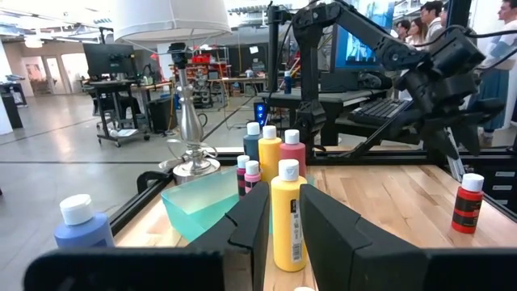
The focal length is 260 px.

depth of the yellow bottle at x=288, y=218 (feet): 1.2
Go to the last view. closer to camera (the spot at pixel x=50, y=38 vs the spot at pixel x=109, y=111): spot at pixel x=109, y=111
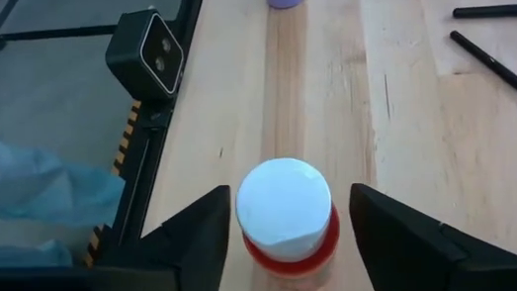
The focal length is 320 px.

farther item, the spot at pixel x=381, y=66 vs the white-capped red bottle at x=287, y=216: spot at pixel x=381, y=66
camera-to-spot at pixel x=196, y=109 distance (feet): 0.8
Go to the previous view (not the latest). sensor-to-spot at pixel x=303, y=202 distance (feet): 0.3
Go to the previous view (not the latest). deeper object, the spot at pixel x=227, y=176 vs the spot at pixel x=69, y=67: spot at pixel x=69, y=67
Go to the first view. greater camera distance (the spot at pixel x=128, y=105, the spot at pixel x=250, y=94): spot at pixel x=250, y=94
